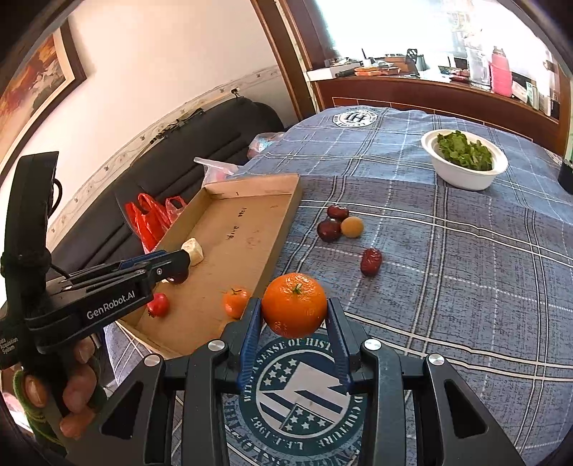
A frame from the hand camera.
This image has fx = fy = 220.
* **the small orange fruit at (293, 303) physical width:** 3 centimetres
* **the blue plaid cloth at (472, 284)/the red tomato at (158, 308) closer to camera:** the blue plaid cloth
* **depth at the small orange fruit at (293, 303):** 10 centimetres
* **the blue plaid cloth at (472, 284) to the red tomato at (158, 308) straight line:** 37 centimetres
